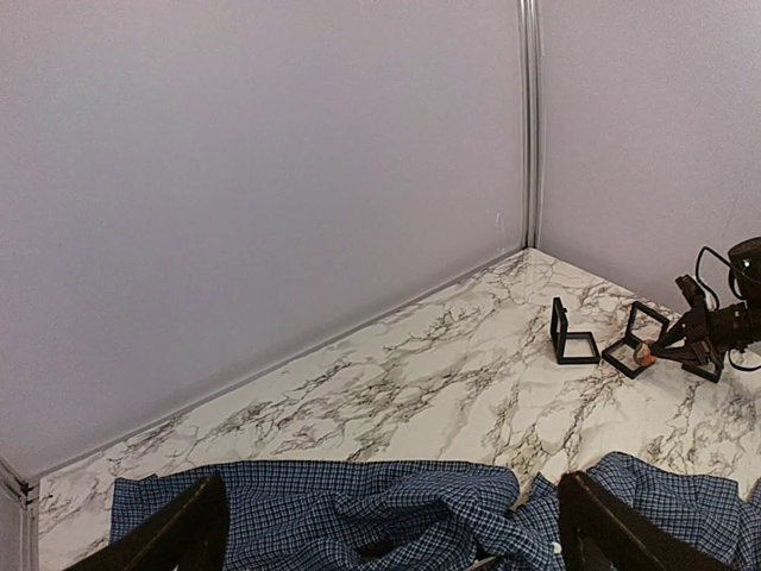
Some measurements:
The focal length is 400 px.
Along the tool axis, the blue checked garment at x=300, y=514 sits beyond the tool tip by 18.7 centimetres.
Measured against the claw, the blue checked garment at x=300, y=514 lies left.
